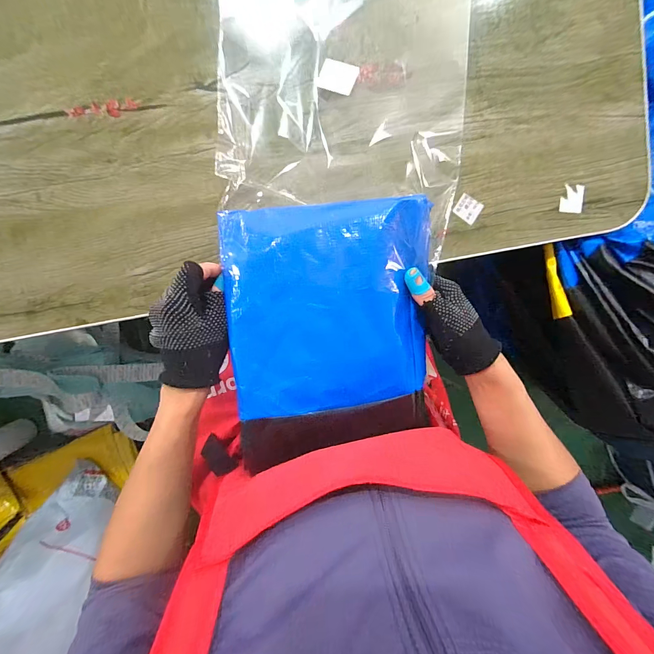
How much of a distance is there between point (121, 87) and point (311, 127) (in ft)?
0.657

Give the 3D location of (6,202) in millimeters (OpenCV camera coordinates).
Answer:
(-333, -130, 338)

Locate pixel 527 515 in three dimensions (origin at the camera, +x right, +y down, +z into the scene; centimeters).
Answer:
(13.2, 12.4, 21.4)

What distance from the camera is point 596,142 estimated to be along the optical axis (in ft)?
1.292

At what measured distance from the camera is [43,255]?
346 millimetres

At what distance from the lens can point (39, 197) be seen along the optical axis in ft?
1.119

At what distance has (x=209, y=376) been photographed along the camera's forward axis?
315 millimetres

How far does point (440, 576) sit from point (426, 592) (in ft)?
0.040

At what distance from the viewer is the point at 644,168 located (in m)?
0.406

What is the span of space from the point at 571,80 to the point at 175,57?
17.67 inches

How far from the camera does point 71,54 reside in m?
0.332

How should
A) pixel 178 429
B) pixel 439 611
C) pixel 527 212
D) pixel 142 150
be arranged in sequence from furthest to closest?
pixel 527 212 → pixel 142 150 → pixel 178 429 → pixel 439 611

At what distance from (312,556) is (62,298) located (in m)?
0.361

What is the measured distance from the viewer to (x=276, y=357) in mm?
307

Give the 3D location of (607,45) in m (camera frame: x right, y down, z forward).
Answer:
(0.329, -0.330, 0.382)

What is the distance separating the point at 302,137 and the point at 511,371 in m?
0.329

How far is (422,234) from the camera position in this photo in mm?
318

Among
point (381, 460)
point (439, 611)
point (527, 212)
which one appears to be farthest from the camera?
point (527, 212)

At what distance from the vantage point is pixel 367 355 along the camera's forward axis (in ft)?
1.035

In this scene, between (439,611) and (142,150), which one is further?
(142,150)

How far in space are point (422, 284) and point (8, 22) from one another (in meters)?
0.489

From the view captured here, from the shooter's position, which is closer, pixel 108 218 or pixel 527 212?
pixel 108 218

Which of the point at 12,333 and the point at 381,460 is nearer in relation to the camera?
the point at 381,460
